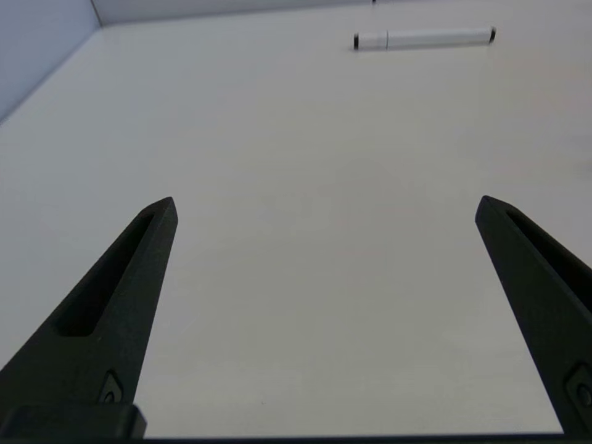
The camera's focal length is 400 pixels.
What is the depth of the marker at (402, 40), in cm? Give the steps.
Real size ~ 15.4 cm
Endpoints: (352, 42), (494, 37)
Size in pixels = sqrt((494 - 352)**2 + (42 - 37)**2) = 142 px
Depth = focal length * real size / size in pixels = 400 * 15.4 / 142 = 43.4 cm
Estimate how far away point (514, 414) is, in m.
0.160
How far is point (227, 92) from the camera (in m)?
0.396
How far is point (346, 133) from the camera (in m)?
0.323
